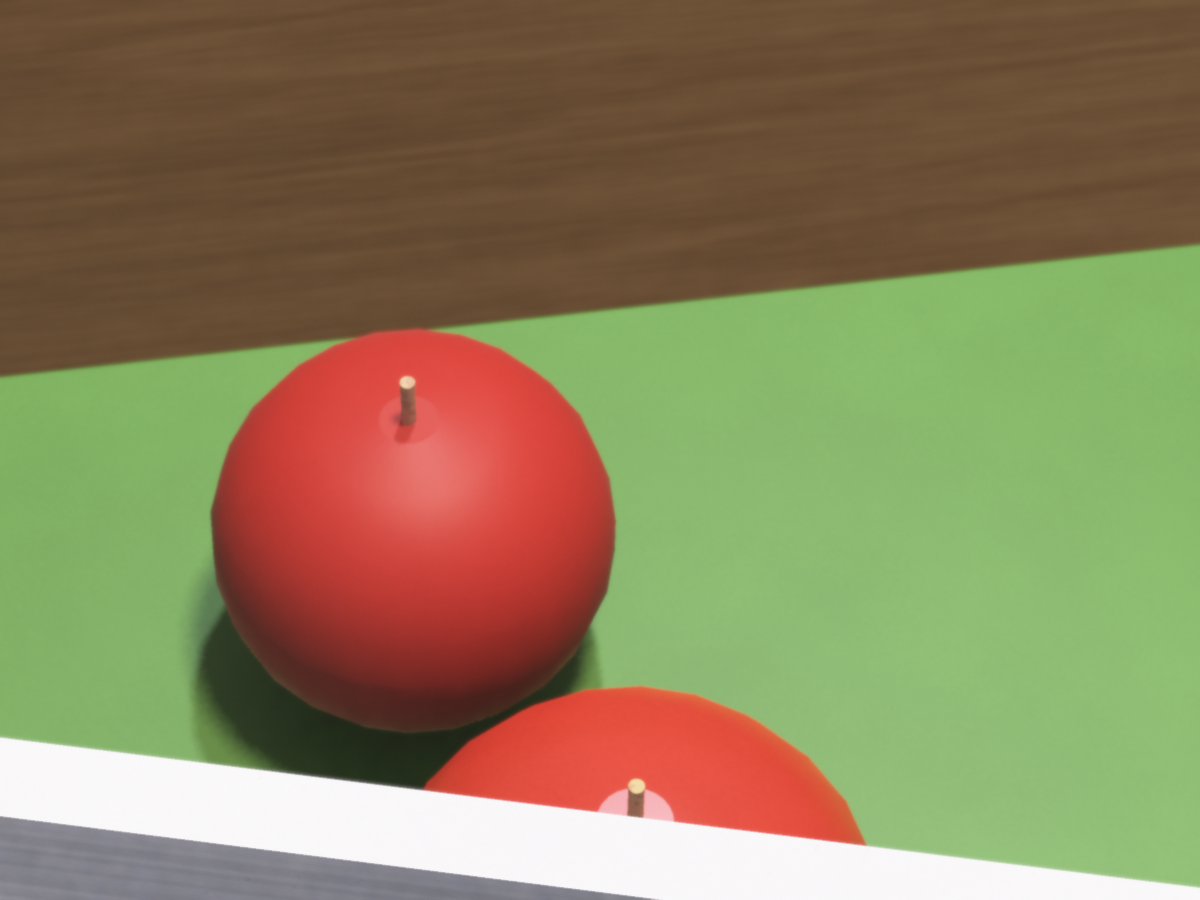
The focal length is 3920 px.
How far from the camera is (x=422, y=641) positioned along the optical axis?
0.64 meters

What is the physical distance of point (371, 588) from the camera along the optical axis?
0.64 meters

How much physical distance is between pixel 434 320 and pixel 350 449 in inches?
17.16

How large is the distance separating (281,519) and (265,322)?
1.402ft

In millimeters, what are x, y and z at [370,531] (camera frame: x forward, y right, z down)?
(640, -37, 13)

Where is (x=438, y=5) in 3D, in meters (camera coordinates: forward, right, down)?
(0.978, -0.040, -0.111)

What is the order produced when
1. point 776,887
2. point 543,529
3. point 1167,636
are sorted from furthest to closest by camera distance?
point 1167,636, point 543,529, point 776,887

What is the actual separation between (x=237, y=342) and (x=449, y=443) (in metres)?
0.44

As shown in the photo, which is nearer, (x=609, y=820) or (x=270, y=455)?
(x=609, y=820)

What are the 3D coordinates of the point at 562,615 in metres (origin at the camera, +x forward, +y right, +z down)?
(0.655, -0.006, 0.028)

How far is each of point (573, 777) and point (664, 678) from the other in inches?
3.94

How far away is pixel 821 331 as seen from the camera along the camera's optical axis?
0.74 meters

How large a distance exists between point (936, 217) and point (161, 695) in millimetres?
435

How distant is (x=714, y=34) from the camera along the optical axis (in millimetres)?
1002

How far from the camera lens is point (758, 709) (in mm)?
690

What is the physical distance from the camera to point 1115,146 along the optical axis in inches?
41.86

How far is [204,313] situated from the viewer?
106.2 centimetres

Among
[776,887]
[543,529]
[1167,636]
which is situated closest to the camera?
[776,887]

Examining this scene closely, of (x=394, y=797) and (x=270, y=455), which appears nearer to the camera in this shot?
(x=394, y=797)

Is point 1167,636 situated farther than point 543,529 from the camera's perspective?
Yes

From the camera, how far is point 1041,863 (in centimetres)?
67.3

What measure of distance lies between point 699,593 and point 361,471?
8.7 centimetres

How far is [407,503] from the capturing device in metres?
0.64
